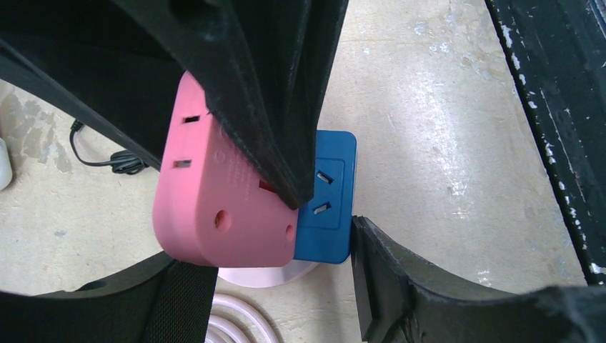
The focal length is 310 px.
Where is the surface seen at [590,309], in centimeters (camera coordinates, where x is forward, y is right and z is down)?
(3.3, 3.1, 1.5)

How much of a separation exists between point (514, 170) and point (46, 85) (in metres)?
0.243

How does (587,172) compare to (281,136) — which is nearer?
(281,136)

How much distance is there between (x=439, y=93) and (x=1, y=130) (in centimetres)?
39.0

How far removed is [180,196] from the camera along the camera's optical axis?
75 mm

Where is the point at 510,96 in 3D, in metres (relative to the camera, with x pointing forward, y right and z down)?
(0.217, 0.145, -0.056)

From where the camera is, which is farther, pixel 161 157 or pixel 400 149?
pixel 400 149

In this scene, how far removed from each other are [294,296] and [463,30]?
0.235 m

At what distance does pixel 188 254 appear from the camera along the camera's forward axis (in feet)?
0.251

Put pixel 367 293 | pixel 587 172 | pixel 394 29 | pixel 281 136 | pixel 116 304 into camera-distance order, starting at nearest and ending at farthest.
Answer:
pixel 116 304
pixel 281 136
pixel 367 293
pixel 587 172
pixel 394 29

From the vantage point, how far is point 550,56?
0.707ft

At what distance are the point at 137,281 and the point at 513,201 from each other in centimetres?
21.7

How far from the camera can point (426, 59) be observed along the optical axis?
0.767 ft

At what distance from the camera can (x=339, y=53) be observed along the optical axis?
24.7 cm

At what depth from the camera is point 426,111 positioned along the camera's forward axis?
224 mm

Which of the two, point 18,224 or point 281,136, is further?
point 18,224

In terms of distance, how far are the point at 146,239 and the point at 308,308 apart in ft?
0.443

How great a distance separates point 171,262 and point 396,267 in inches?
2.60

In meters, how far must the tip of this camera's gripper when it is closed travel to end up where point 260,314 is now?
0.098

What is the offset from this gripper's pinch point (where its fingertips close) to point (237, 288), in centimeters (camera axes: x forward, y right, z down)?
(6.8, -4.2, 5.6)

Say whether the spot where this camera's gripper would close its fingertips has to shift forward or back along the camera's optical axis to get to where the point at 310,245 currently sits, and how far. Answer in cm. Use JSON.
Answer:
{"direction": "back", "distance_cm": 1.9}

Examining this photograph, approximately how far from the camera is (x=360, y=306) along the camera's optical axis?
0.431ft

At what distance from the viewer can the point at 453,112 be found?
221 millimetres

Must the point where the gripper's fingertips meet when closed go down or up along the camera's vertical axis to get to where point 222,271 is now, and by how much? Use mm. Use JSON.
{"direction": "down", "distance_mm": 44}

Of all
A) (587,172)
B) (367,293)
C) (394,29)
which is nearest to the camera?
(367,293)

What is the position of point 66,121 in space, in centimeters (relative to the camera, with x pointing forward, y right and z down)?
(27.5, -21.9, -4.7)

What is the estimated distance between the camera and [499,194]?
203mm
